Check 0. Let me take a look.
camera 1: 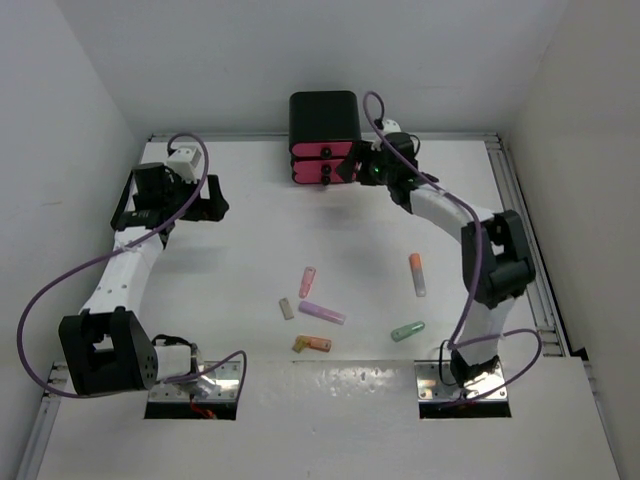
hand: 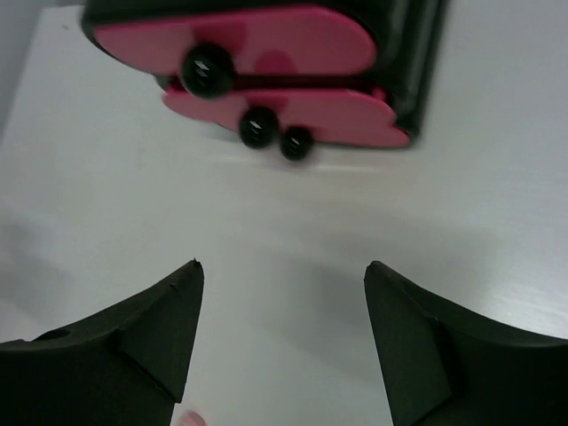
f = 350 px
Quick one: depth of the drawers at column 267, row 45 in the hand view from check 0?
I'd say 17.1 centimeters.

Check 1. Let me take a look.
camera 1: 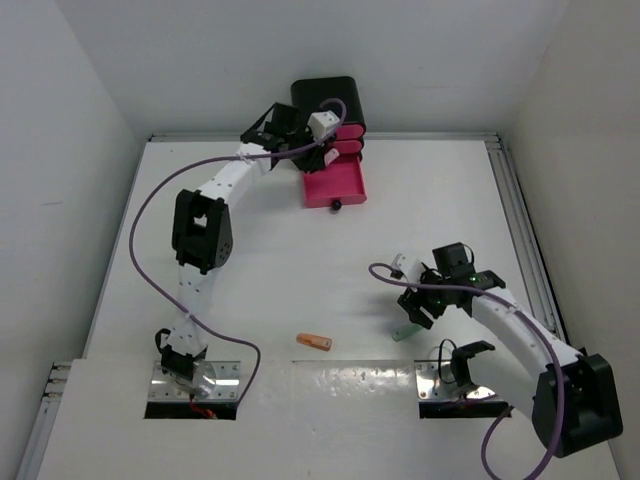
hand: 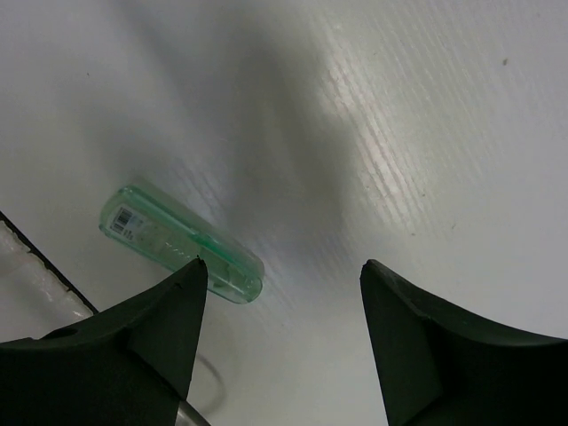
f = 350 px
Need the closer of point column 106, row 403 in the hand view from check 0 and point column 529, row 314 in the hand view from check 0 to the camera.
Point column 106, row 403 in the hand view from check 0, by the look of it.

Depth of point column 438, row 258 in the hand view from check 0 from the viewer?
It's roughly 26.2 centimeters from the lens.

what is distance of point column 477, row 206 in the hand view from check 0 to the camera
Roughly 25.7 centimeters.

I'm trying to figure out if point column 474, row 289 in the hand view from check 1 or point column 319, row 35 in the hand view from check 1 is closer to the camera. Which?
Looks like point column 319, row 35 in the hand view from check 1.

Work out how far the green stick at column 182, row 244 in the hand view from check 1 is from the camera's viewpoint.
It's 16.5 centimeters away.

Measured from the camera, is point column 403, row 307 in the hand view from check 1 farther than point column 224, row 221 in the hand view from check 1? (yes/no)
no

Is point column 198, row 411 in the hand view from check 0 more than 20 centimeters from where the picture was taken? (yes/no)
yes

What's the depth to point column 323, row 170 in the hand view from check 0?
31.7 centimeters or so.

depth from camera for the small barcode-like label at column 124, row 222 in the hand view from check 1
Roughly 15.9 centimeters from the viewpoint.

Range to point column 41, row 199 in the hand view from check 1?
Roughly 16.8 centimeters from the viewpoint.

